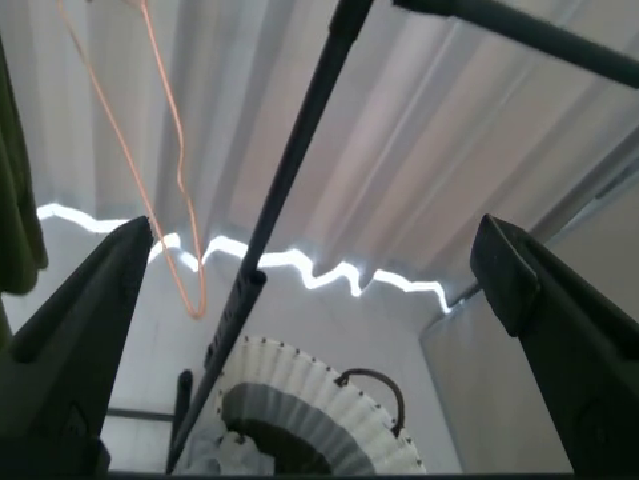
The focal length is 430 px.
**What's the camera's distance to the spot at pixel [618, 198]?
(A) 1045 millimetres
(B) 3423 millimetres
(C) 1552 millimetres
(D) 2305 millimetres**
(A)

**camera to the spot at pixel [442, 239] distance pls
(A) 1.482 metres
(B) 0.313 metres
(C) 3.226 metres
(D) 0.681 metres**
(A)

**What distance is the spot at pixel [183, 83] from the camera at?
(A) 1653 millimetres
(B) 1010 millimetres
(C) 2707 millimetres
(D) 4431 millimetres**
(B)

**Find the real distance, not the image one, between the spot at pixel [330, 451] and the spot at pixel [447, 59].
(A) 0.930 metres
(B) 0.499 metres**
(A)

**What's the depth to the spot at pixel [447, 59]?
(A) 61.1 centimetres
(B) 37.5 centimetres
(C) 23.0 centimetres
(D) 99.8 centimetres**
(D)

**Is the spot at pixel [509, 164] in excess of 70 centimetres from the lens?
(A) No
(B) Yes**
(B)

